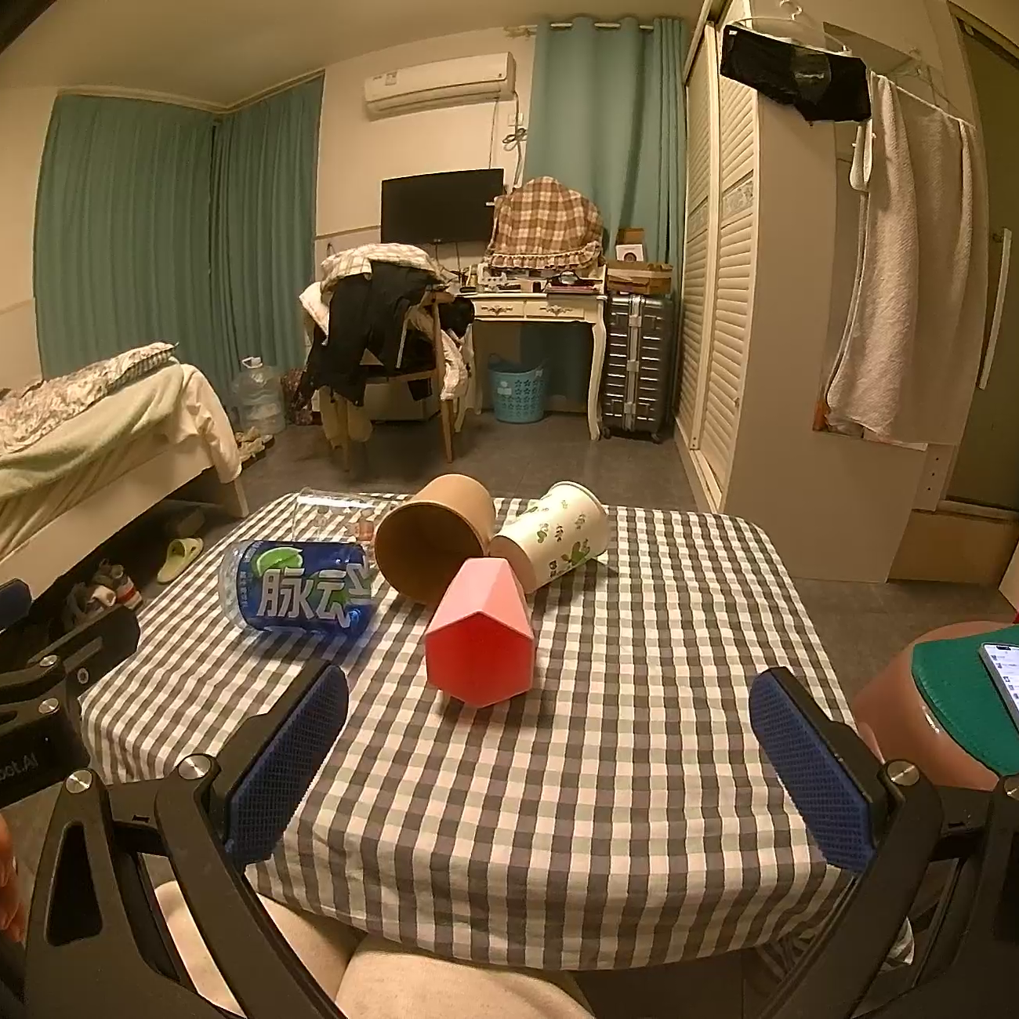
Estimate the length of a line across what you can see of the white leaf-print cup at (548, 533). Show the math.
Actual size: about 6.2 cm
Edge pixels: (528, 505), (575, 568)
Apparent size = sqrt((575 - 528)^2 + (568 - 505)^2) = 79 px
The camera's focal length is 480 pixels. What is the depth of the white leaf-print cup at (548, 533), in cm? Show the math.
Distance from the camera = focal length * actual size / apparent size = 480 * 6.2 / 79 = 37.7 cm
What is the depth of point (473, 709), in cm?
27.7
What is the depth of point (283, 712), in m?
0.080
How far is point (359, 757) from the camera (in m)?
0.238
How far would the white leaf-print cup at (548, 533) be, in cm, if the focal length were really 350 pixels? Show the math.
Distance from the camera = focal length * actual size / apparent size = 350 * 6.2 / 79 = 27.5 cm
